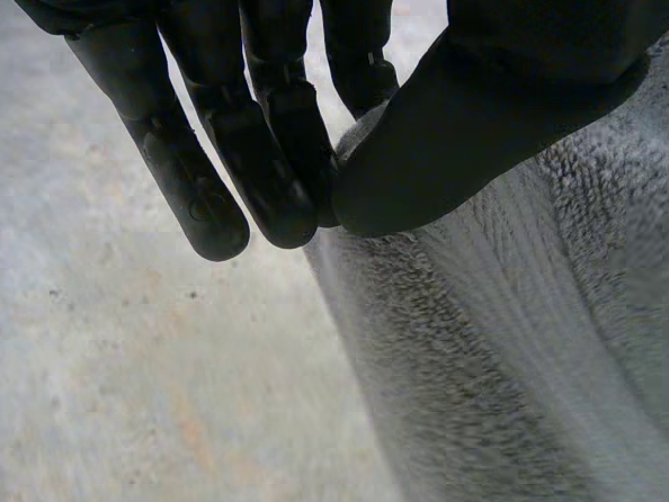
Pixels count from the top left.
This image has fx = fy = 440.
quick q: the point at (54, 179) under 90 cm from the cam? True or false?
true
whether the point at (301, 498) is farther from the viewer than the point at (177, 266)
True or false?
false
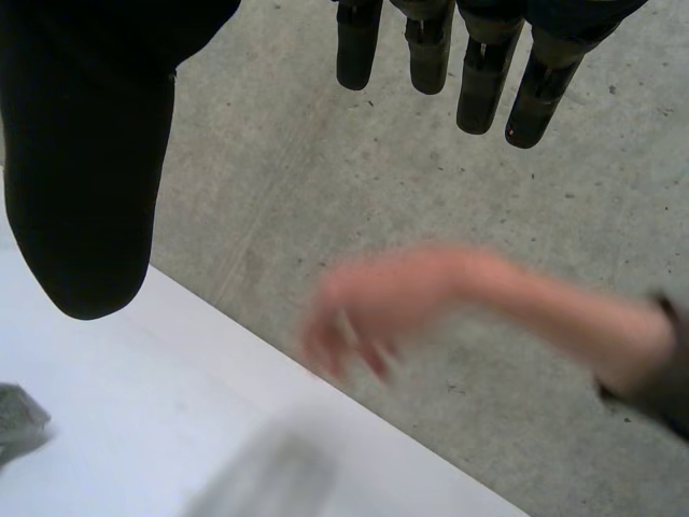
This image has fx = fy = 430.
quick q: the point at (393, 126) under 30 cm from the cam? True or false?
false
whether the point at (218, 79) is farther from the viewer than the point at (554, 129)
True or false?
true
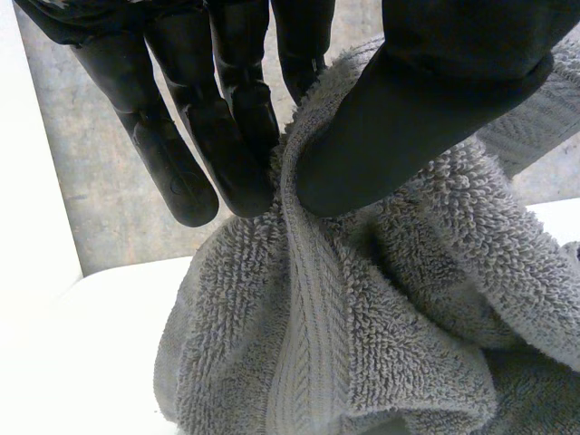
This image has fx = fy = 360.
quick q: the point at (60, 122) under 100 cm from the cam? True or false?
true
whether the point at (82, 242) is farther from the viewer than the point at (554, 188)
True or false?
false
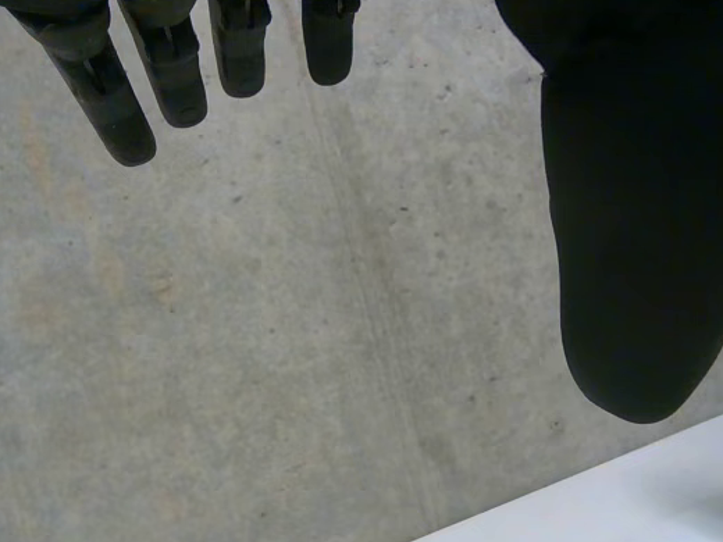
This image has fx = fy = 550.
quick q: the point at (508, 463) under 90 cm from the cam? True or false?
true
whether the point at (396, 92) is farther from the viewer than the point at (38, 345)
True or false?
true
